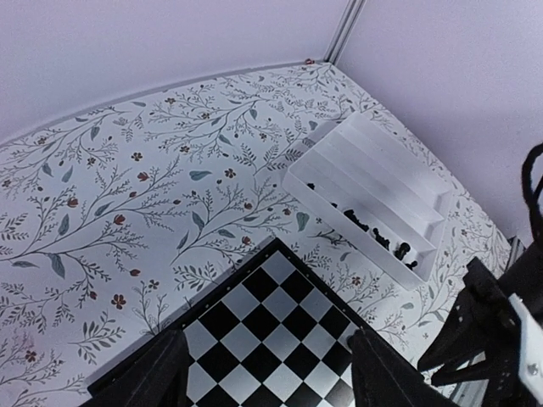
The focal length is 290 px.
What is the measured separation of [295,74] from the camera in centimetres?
65.3

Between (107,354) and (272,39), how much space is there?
0.68m

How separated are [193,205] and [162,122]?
17.1 cm

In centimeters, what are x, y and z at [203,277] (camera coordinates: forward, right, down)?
(32.1, -7.6, 9.1)

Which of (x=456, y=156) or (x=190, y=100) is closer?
(x=190, y=100)

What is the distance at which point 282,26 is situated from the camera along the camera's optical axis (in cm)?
59.5

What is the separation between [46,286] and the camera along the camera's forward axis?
25.4 centimetres

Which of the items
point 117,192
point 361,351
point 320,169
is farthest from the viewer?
point 320,169

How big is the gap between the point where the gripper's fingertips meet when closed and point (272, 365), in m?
0.21

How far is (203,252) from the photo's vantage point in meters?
0.34

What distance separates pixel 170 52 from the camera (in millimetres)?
471

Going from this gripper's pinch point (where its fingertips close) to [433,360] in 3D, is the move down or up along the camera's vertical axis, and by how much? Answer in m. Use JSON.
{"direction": "down", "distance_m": 0.082}

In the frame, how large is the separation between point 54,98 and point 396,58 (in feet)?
2.55

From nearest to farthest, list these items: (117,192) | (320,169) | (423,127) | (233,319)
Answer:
(233,319) < (117,192) < (320,169) < (423,127)

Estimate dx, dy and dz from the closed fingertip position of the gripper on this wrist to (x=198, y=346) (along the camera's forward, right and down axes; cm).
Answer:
(16.7, -7.2, 9.6)

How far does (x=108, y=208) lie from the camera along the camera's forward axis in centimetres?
33.4

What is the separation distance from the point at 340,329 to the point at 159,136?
37.6 cm

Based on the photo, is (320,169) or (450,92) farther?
(450,92)

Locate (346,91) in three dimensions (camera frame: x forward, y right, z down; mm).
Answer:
(675, 194, -272)

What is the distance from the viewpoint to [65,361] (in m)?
0.22

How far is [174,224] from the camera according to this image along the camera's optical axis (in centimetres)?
35.0

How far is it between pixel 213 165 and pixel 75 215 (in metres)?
0.21

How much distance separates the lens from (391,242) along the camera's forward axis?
42.5 cm

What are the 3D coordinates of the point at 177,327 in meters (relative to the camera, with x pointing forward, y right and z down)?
(0.266, -0.093, 0.131)

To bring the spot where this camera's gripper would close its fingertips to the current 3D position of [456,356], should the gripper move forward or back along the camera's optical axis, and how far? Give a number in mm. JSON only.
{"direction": "forward", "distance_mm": 77}

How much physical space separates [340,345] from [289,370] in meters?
0.07

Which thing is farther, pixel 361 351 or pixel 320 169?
pixel 320 169
